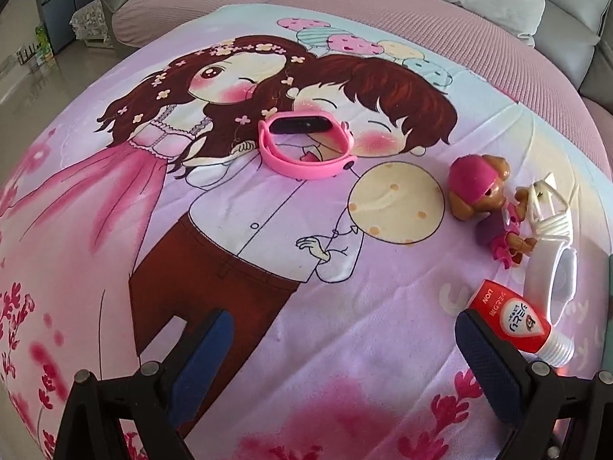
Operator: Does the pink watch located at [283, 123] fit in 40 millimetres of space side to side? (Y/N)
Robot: N.
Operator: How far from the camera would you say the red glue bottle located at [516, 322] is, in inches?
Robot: 4.7 inches.
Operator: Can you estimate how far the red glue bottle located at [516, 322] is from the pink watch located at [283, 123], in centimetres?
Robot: 18.8 centimetres.
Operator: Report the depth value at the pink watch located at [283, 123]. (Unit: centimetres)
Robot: 17.2 centimetres.
